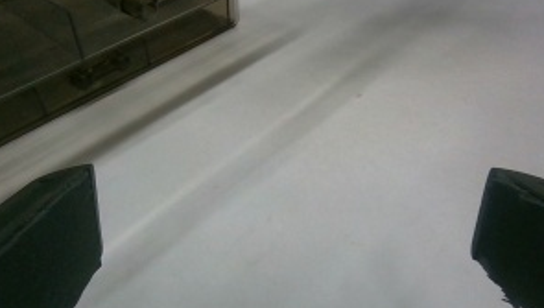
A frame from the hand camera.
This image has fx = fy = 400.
(1) Distance to the surface at [513, 96] exceeds distance to the surface at [211, 200] by how much? (in mm)
Solution: 65 mm
(2) Distance to the surface at [312, 2] exceeds distance to the surface at [115, 294] by how much? (in mm)
Solution: 190 mm
(3) Distance to the surface at [255, 200] exceeds distance to the surface at [336, 305] by how much? (in mm)
Solution: 35 mm
